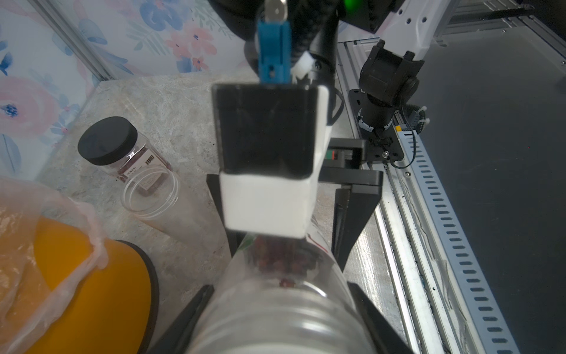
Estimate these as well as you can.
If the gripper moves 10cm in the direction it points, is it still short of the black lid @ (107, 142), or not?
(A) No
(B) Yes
(B) Yes
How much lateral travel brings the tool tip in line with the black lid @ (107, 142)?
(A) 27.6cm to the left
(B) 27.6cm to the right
(A) 27.6cm to the left
